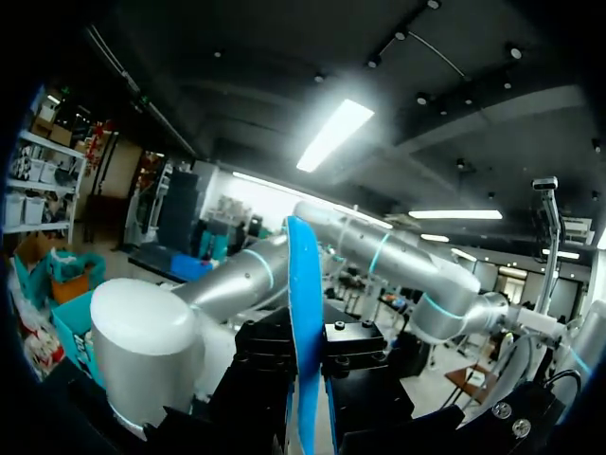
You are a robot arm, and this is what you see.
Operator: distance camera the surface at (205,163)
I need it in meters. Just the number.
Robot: 4.380
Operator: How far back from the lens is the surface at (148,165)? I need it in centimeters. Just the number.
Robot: 284.7
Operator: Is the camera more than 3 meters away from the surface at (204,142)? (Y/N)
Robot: Y
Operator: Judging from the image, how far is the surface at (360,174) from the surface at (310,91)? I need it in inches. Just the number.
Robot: 86.6
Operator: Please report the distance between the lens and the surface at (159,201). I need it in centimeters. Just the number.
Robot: 315.6
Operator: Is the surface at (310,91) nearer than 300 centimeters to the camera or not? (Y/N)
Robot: Y
